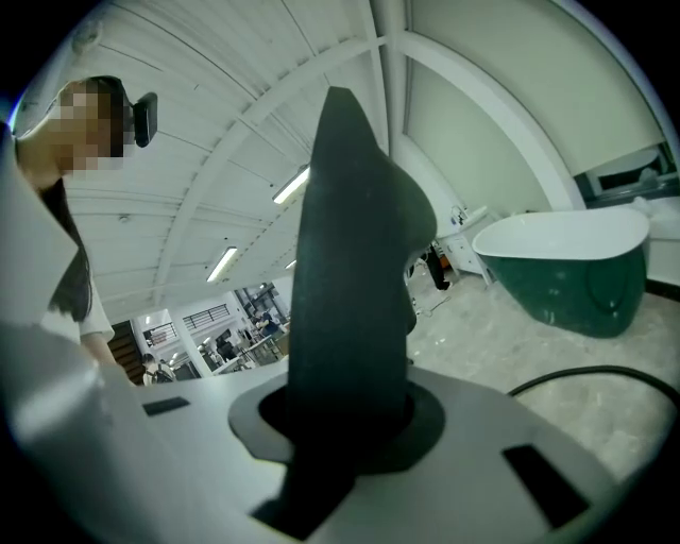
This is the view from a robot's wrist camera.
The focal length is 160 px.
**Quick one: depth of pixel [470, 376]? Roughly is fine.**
0.8 meters

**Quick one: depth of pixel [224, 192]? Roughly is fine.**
1.8 meters

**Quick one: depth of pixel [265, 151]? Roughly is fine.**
1.6 meters

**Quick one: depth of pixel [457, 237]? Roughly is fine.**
1.7 meters

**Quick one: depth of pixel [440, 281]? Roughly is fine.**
2.2 meters

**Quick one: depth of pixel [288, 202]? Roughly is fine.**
2.9 meters

